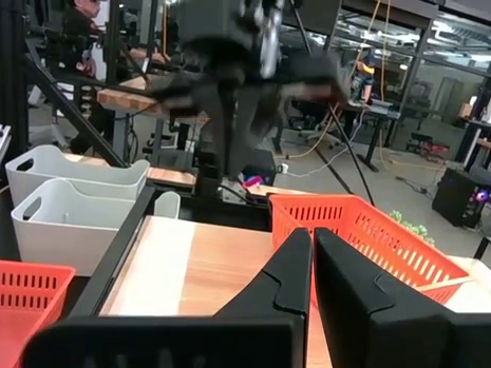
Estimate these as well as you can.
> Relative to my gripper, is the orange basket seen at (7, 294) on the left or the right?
That's left.
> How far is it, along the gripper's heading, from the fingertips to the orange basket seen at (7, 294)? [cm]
Approximately 21.2 cm.
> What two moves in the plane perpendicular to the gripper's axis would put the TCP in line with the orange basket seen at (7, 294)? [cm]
Move 31.4 cm left and 18.3 cm down.
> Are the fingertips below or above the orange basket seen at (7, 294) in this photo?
In the photo, the fingertips are above the orange basket seen at (7, 294).
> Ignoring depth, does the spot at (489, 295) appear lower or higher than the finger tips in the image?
The spot at (489, 295) is lower in the image.
